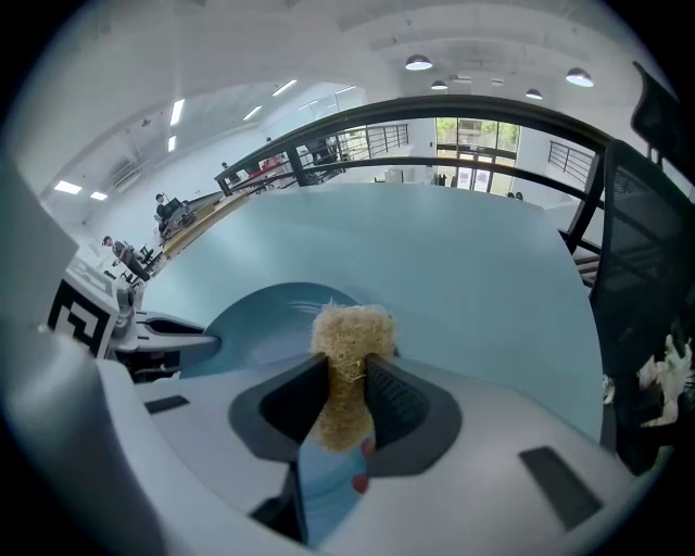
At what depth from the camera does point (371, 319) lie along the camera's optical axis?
109mm

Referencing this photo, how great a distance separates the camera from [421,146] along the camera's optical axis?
466.4cm

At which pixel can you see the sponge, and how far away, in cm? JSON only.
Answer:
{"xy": [350, 353], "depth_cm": 9.7}

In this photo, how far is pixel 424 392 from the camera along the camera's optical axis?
0.049 metres

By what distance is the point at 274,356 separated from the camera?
158 mm

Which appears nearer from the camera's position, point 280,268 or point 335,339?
point 335,339

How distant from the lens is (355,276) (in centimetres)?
22.6

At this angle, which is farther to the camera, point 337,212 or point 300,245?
point 337,212

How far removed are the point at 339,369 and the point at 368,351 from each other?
2.3 cm

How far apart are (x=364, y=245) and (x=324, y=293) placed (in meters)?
0.125

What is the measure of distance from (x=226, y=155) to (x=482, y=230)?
635.7 centimetres

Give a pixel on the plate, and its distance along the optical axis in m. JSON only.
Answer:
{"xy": [261, 321], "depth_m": 0.188}

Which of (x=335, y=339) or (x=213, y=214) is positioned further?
(x=213, y=214)

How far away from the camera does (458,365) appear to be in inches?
4.65

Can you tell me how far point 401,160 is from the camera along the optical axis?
1.865ft

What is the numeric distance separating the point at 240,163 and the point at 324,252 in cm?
143.9

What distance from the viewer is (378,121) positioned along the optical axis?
0.485 meters

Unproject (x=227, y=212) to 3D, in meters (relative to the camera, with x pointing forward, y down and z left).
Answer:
(1.023, -0.434, 0.900)

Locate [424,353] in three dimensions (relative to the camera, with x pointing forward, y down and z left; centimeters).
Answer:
(13.5, 7.9, -7.3)
